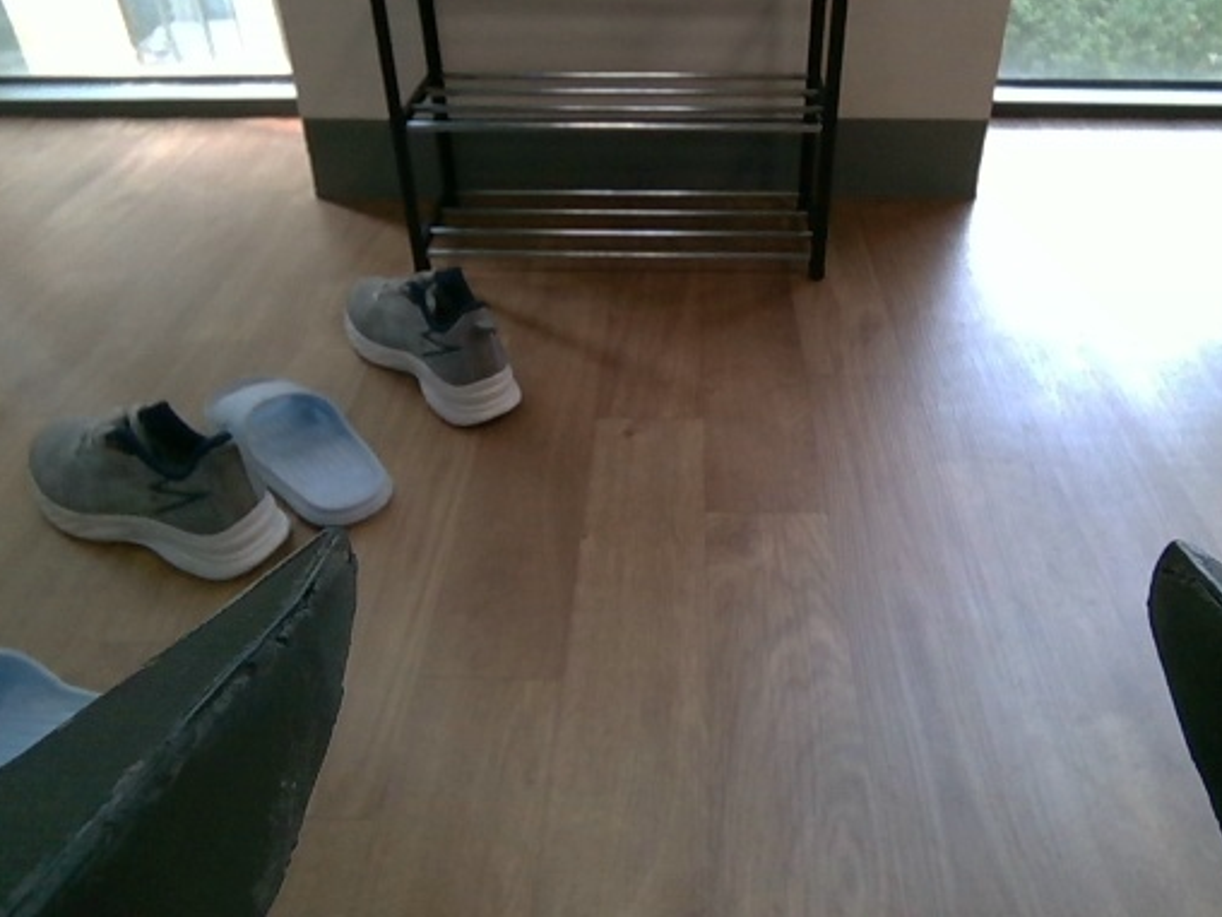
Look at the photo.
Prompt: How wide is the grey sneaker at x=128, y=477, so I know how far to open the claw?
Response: 10.6 cm.

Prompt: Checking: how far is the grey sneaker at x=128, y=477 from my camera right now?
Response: 74.9 cm.

